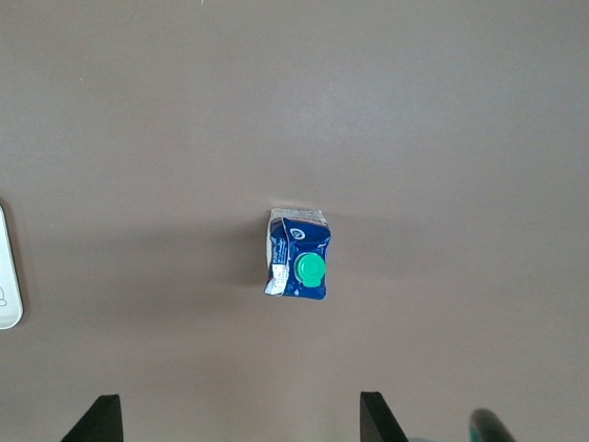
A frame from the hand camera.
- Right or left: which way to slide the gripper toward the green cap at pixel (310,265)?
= right
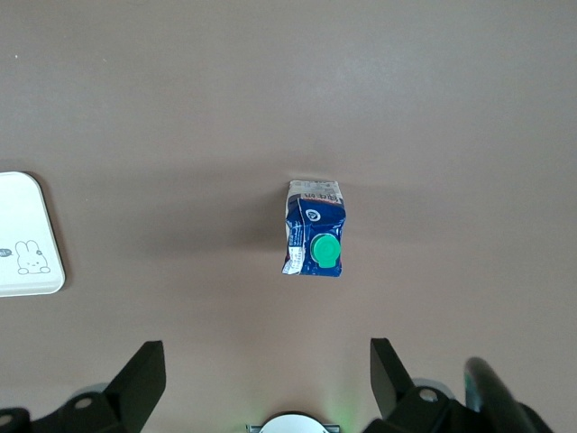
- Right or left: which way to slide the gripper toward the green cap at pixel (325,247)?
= right
